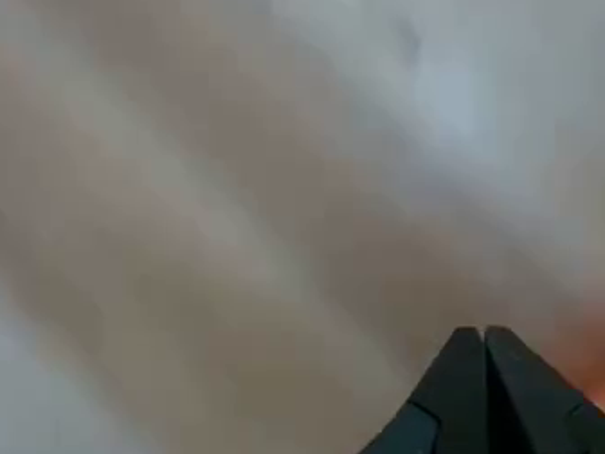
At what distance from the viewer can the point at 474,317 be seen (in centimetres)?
11.4

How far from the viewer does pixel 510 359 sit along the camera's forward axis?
0.085m

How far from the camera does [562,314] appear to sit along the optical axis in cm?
11.2

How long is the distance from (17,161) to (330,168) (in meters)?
0.061

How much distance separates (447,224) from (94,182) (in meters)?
0.070

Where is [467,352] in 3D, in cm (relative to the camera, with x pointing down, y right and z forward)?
(2.0, 2.6, 9.0)

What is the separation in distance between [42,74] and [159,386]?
66mm

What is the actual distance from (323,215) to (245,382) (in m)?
0.037

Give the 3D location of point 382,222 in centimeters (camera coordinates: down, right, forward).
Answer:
(-0.1, 1.6, 11.8)

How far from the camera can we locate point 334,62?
12.0cm

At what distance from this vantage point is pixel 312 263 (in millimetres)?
119

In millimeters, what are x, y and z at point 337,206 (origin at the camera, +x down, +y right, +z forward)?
(-4, 8, 119)

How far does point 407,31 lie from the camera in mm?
118

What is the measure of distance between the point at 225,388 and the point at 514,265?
0.063 meters

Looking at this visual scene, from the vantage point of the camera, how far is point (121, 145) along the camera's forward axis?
0.125m

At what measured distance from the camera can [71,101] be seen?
0.127 meters

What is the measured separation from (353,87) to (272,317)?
0.161 feet

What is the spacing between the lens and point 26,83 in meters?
0.128
